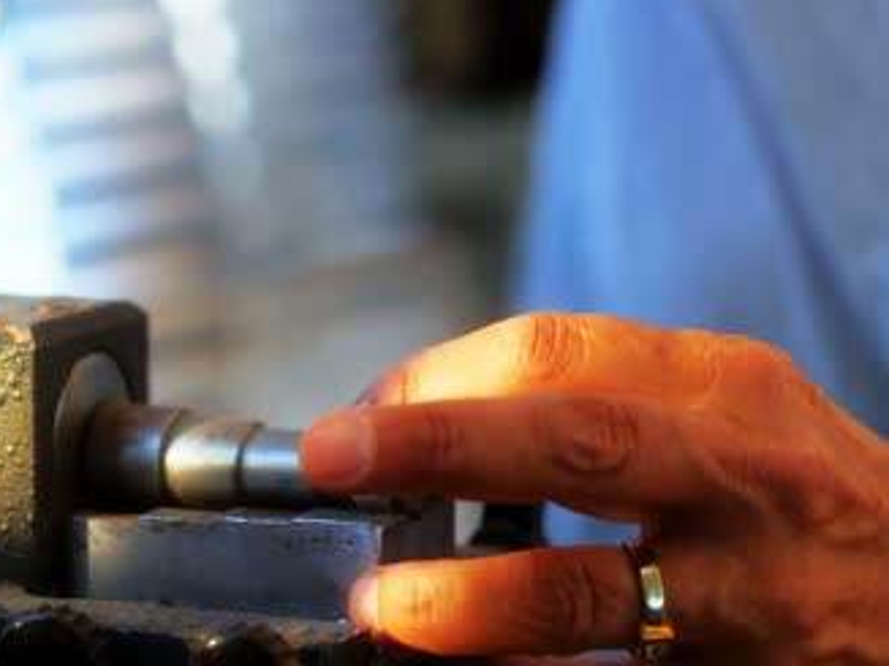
### Say how far the metal workpiece at (248, 555) is from the shiny metal shaft at (191, 460). In cm, please. No need to be exact. Just the number.
2

### Determine the length of the metal workpiece at (248, 555). In cm, please. No need to be exact. Just the number.
7

### teleop here, will the shiny metal shaft at (191, 460) fit between the pads at 3.4 cm open? Answer yes or no.
Yes

